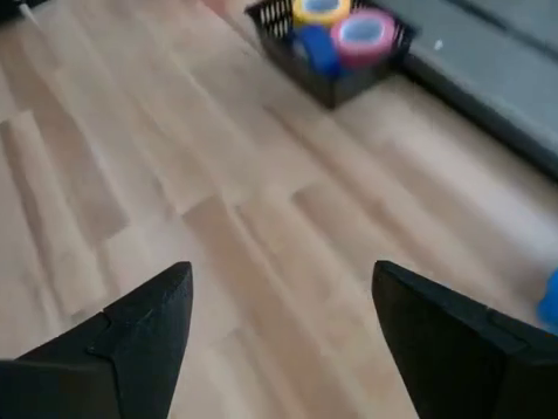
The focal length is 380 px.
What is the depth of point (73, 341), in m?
0.063
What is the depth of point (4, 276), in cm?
34.4
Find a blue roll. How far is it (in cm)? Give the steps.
Location: (311, 45)
Endpoints: (306, 26), (324, 74)
Apparent span = sqrt((324 - 306)^2 + (74 - 26)^2) = 51 px
True span ≈ 5.1 cm
Distance from the camera = focal length * true span / apparent span = 380 * 5.1 / 51 = 38.0 cm
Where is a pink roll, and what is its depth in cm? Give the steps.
Location: (364, 31)
Endpoints: (336, 49), (395, 23)
Apparent span = sqrt((395 - 336)^2 + (49 - 23)^2) = 64 px
True span ≈ 6.5 cm
Distance from the camera = focal length * true span / apparent span = 380 * 6.5 / 64 = 38.6 cm
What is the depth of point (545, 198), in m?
0.314
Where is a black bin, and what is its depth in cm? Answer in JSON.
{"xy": [335, 91], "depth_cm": 35.7}
